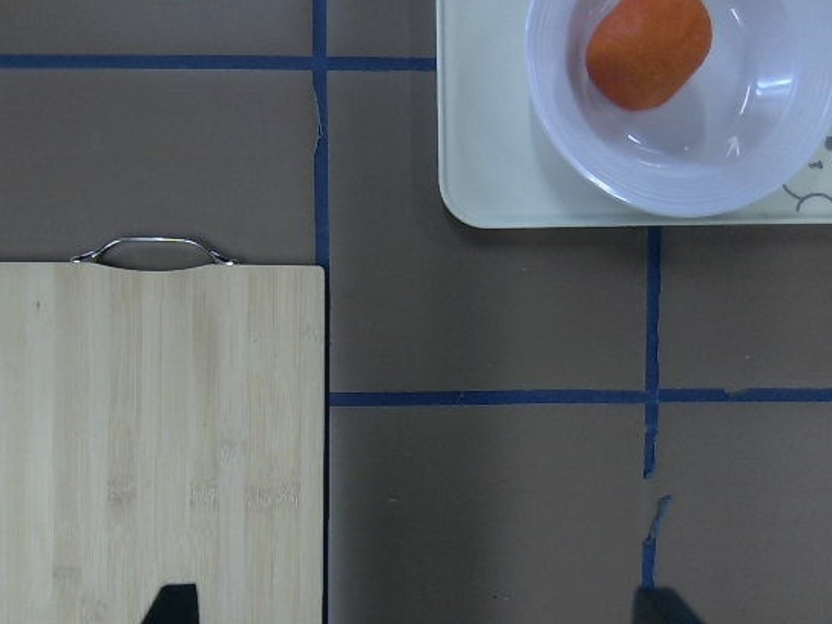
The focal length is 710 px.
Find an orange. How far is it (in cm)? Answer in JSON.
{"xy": [648, 49], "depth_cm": 44.3}
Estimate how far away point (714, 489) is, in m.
0.516
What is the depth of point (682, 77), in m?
0.461
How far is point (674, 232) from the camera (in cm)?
51.3
